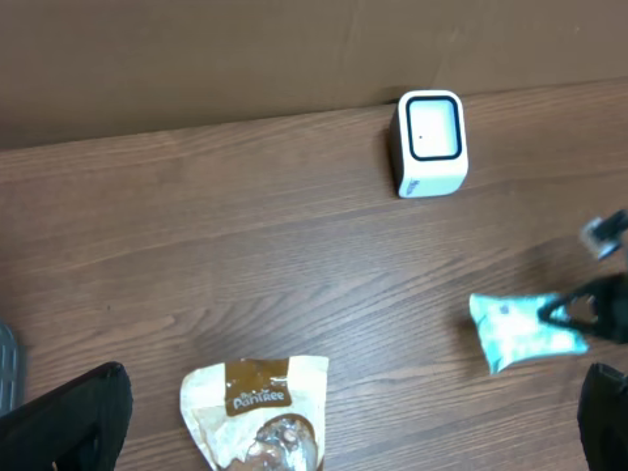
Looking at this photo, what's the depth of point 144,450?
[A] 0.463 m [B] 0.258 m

[A]

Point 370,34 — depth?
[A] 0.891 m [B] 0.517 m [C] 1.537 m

[B]

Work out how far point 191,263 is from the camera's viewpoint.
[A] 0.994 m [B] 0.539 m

[B]

